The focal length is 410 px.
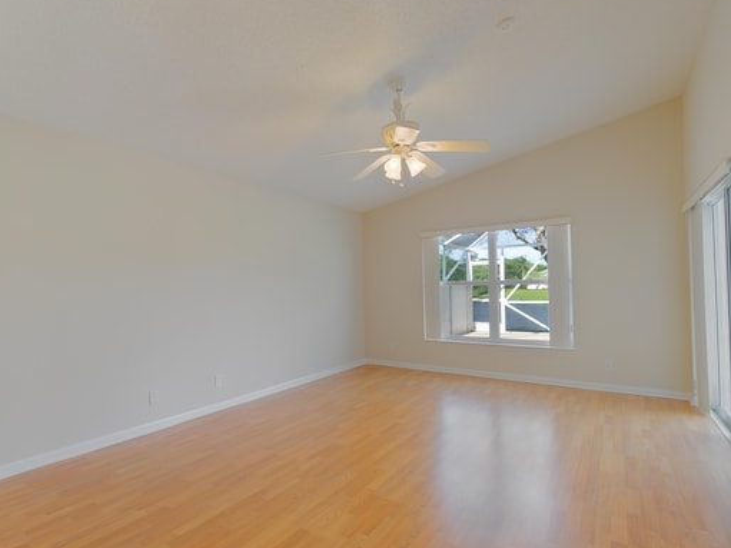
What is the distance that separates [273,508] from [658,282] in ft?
15.0

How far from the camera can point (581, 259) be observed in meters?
5.10

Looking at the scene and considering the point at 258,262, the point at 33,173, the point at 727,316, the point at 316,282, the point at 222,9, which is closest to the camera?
the point at 222,9

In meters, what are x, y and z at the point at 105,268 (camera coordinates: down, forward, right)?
(-0.05, 3.21, -2.16)

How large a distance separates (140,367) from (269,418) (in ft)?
4.16

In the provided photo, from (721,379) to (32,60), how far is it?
5684 millimetres

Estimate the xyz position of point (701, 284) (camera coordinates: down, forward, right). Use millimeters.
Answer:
(102, 4131, 3115)

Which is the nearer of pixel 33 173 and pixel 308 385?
pixel 33 173

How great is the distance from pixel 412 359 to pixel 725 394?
11.2 ft

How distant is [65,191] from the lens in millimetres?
2992

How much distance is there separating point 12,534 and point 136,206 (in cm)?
248

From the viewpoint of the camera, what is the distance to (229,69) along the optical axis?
263 cm

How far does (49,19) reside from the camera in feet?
6.46

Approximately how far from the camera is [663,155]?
4.72 metres

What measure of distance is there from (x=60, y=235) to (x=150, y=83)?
137cm

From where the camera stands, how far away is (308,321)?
5.46 meters

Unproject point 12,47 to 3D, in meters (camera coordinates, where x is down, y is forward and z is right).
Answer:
(-1.23, 2.11, -1.93)

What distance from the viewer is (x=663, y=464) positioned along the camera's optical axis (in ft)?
9.69

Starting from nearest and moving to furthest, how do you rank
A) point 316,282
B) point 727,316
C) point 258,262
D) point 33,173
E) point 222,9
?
1. point 222,9
2. point 33,173
3. point 727,316
4. point 258,262
5. point 316,282

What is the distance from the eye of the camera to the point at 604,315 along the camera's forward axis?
4978 mm

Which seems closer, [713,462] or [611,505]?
[611,505]

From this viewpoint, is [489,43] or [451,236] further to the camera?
[451,236]

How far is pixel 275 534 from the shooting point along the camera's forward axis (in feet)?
6.63
